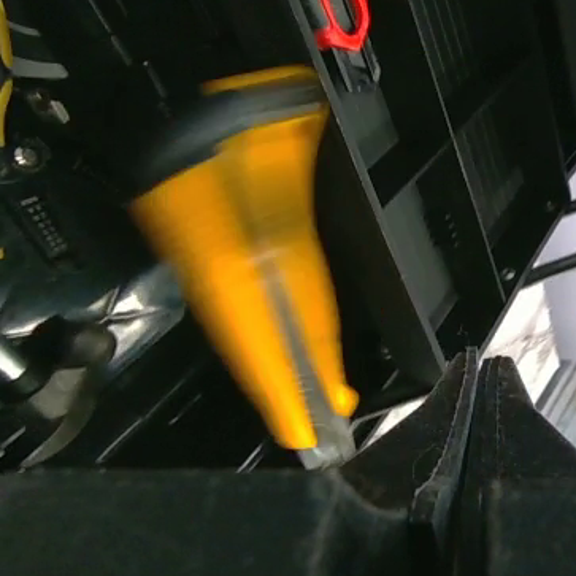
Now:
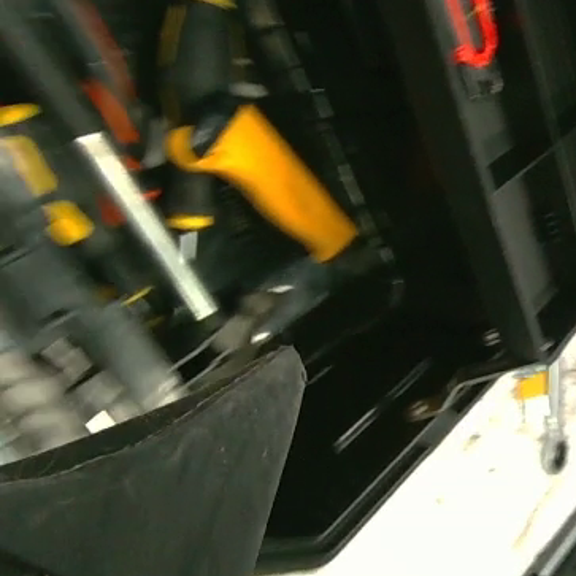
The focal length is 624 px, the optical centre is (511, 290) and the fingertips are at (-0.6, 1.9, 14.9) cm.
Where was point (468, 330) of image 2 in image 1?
[356, 339]
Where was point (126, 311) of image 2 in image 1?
out of view
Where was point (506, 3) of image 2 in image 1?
out of view
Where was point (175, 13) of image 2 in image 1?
out of view
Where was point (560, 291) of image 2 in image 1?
[462, 298]
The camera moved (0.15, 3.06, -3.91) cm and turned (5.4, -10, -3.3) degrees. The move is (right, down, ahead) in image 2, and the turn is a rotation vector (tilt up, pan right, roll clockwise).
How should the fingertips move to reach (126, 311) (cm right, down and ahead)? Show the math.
Match in image 1: out of view, so can't triangulate
Estimated depth ≈ 19.7 cm
Right of the camera = (x - centre x) × depth / focal length = (126 - 511) × 19.7 / 624 = -12.2 cm
Down from the camera = (y - centre y) × depth / focal length = (311 - 290) × 19.7 / 624 = 0.7 cm
Offset = (right, down, depth) - fingertips = (-12.2, 0.7, 19.7) - (-0.6, 1.9, 14.9) = (-11.6, -1.2, 4.8) cm
Between the fingers? no
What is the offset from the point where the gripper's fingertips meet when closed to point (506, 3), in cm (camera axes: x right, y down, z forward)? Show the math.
Match in image 1: out of view, so can't triangulate
Estimated depth ≈ 25.9 cm
Right of the camera = (x - centre x) × depth / focal length = (506 - 511) × 25.9 / 624 = -0.2 cm
Down from the camera = (y - centre y) × depth / focal length = (3 - 290) × 25.9 / 624 = -11.9 cm
Offset = (right, down, depth) - fingertips = (-0.2, -11.9, 25.9) - (-0.6, 1.9, 14.9) = (0.4, -13.8, 11.0) cm
Between the fingers? no
